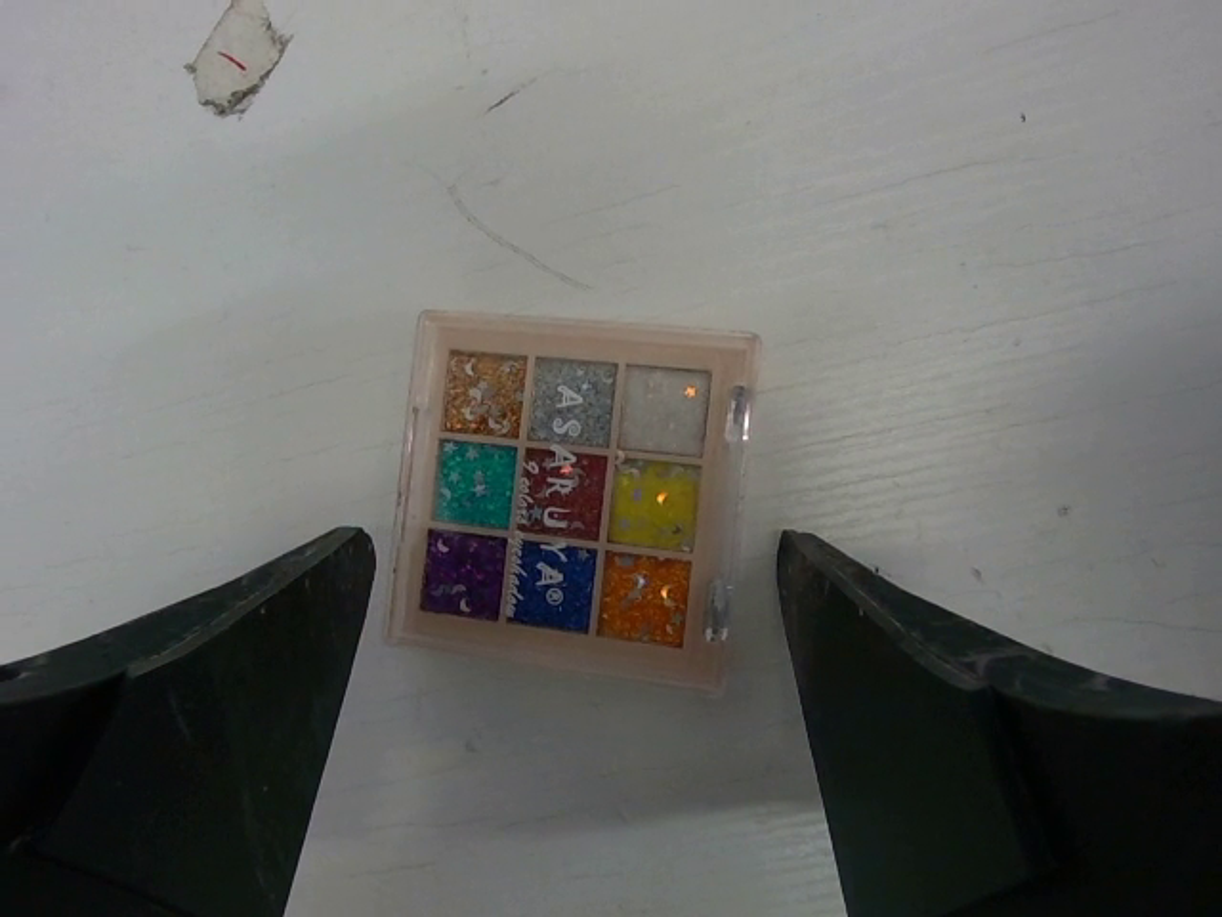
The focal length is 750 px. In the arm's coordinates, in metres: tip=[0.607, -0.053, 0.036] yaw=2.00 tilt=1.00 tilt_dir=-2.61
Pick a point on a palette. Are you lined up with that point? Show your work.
Palette: pixel (568, 501)
Going straight down, the gripper lands at: (576, 549)
Offset right in the picture ~ -0.002 m
Offset up in the picture ~ 0.010 m
Picture right, in the arm's axes = (cos(yaw), sin(yaw)) = (cos(2.00), sin(2.00)) = (-0.416, 0.909)
Picture up, in the arm's axes = (-sin(yaw), cos(yaw)) = (-0.909, -0.416)
Move = offset right * picture right + offset up * picture up = -0.002 * (-0.416, 0.909) + 0.010 * (-0.909, -0.416) = (-0.008, -0.006) m
Target = tip + move = (0.607, -0.053) + (-0.008, -0.006) = (0.599, -0.059) m
Distance to move = sqrt((-0.008)**2 + (-0.006)**2) = 0.010 m
Lined up (within 0.02 m)? 0.010 < 0.02, so yes
